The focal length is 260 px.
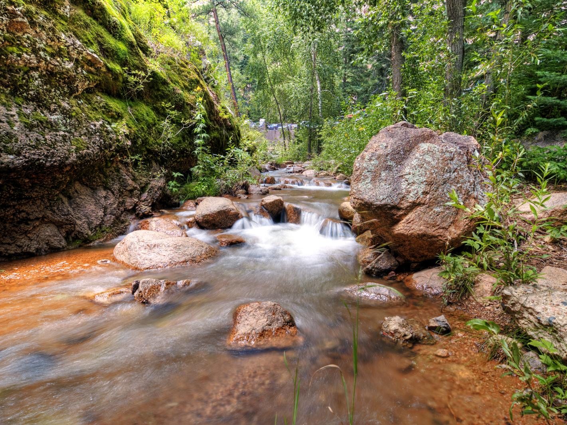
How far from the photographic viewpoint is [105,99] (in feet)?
17.0

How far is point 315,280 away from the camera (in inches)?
151

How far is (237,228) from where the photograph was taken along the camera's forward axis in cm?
604

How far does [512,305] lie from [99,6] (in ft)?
27.4

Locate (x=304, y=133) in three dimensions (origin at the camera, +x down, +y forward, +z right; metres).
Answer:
(-6.38, 20.97, 1.61)

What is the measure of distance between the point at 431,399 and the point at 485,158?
8.07ft

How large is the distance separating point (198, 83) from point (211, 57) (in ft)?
20.6

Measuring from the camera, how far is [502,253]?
2653mm

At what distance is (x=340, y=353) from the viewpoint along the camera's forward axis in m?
2.33

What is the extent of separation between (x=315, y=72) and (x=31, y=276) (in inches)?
755

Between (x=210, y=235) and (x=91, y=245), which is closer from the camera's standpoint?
(x=91, y=245)

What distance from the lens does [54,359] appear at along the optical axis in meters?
2.03

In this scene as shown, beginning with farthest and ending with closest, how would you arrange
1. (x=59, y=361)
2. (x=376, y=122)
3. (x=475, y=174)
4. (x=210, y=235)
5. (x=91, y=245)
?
(x=376, y=122), (x=210, y=235), (x=91, y=245), (x=475, y=174), (x=59, y=361)

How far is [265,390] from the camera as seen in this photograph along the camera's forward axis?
1827mm

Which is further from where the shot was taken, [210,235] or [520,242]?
[210,235]

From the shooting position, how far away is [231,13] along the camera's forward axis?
27.4 m

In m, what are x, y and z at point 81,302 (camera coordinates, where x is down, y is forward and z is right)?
(1.02, 2.84, -2.29)

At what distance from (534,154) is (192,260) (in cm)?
613

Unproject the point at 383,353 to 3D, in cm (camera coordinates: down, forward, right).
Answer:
(121, 225, 85)

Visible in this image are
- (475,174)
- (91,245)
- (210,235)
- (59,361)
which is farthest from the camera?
(210,235)

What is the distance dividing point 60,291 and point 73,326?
0.88 meters

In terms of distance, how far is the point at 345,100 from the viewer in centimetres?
1061

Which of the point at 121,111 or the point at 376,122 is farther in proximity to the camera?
the point at 376,122
